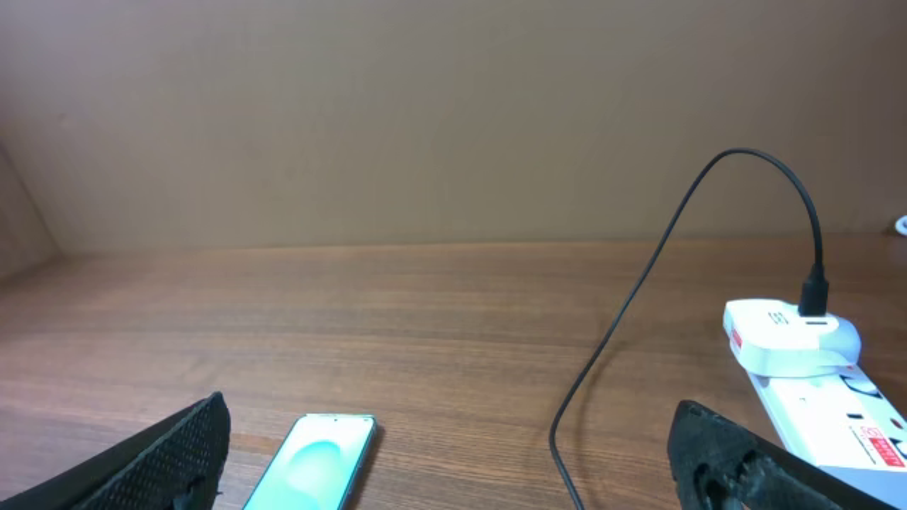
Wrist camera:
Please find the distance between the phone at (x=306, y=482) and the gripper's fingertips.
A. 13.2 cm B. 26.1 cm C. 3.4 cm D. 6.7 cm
B.
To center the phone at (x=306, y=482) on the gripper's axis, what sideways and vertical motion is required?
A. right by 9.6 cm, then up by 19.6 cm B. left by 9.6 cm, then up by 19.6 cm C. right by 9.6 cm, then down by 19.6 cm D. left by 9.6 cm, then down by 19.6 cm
D.
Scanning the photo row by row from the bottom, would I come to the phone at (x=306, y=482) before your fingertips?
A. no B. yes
B.
